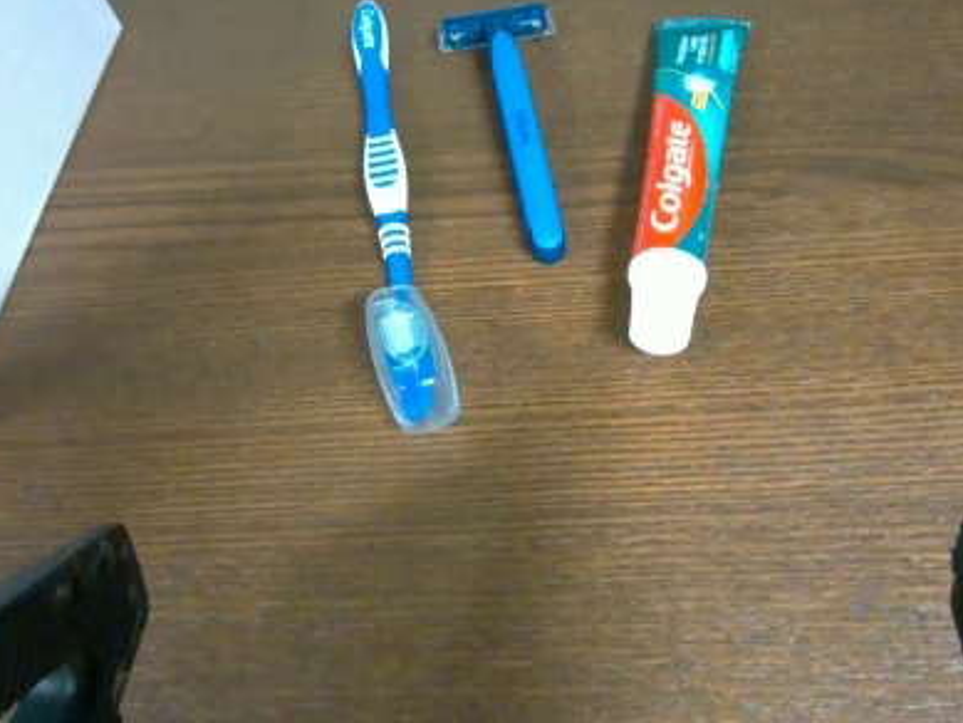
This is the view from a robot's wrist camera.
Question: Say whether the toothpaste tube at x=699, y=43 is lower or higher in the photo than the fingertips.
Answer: The toothpaste tube at x=699, y=43 is higher in the photo.

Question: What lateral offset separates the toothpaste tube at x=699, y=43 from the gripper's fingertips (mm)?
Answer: 60 millimeters right, more or less.

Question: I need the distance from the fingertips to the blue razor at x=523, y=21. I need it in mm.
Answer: The fingertips are 245 millimeters from the blue razor at x=523, y=21.

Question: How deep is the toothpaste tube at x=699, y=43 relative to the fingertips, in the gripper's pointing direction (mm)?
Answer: 219 millimeters forward.

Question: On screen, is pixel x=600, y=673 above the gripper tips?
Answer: No.

